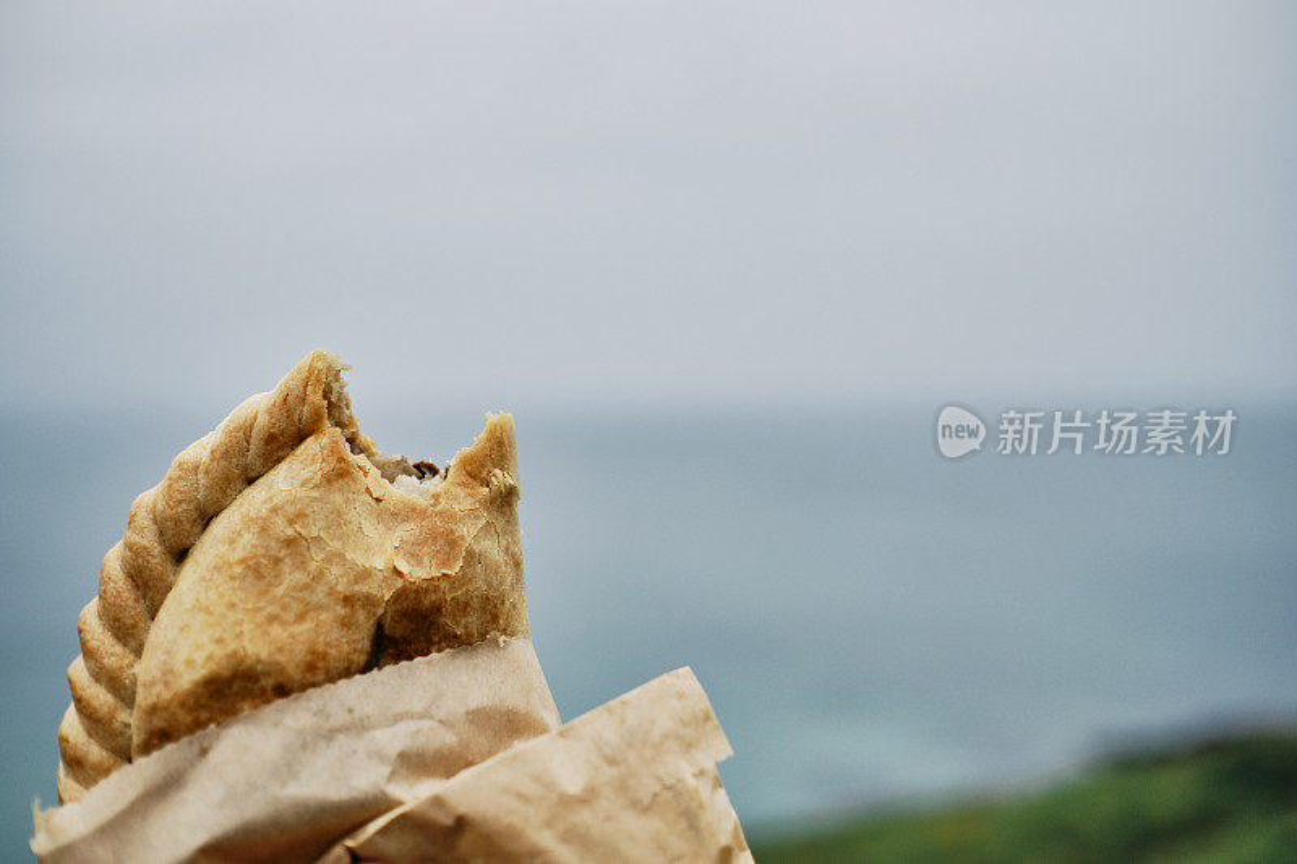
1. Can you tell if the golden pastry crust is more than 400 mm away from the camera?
No
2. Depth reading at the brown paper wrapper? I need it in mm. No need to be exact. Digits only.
290
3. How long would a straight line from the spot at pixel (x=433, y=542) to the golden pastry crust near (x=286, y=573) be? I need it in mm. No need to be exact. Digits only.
32
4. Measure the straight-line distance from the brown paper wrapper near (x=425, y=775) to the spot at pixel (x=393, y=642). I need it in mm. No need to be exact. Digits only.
29
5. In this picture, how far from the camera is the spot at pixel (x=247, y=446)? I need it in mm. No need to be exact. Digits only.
302
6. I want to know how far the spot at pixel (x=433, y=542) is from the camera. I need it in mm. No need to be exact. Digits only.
305
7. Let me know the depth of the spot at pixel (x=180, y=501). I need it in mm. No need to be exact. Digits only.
300
